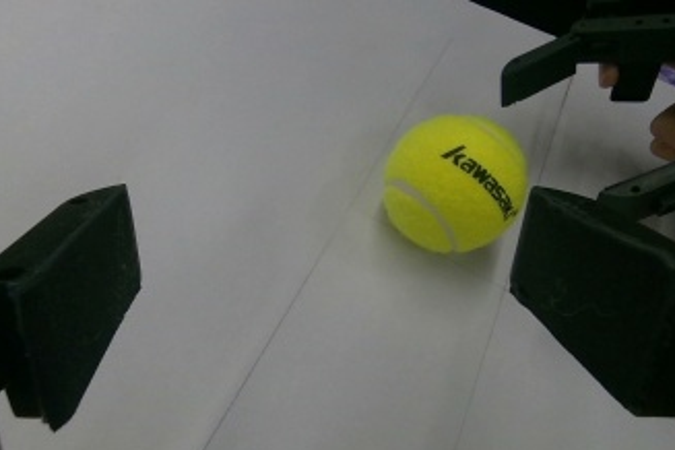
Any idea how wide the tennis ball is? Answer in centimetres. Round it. Looks like 6 cm.
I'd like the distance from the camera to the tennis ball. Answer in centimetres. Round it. Maybe 19 cm.
